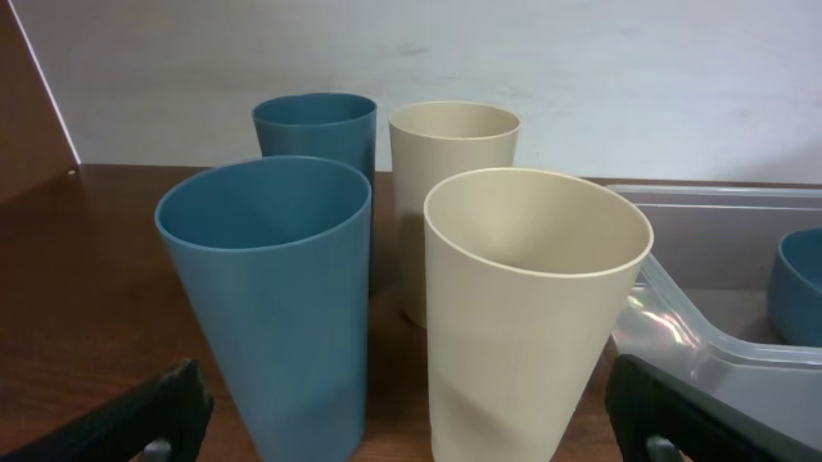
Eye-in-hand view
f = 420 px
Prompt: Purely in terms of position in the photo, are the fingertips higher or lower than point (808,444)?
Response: higher

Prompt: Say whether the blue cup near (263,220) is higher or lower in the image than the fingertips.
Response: higher

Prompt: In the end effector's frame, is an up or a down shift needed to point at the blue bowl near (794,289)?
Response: down

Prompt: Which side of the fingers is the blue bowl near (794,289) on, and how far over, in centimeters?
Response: 27.5 centimeters to the right

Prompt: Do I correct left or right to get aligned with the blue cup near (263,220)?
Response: left

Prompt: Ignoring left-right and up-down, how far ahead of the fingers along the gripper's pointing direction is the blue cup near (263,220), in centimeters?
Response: 13.8 centimeters

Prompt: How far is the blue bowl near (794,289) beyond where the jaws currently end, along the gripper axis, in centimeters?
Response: 17.8 centimeters

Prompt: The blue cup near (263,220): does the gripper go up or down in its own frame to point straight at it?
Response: down

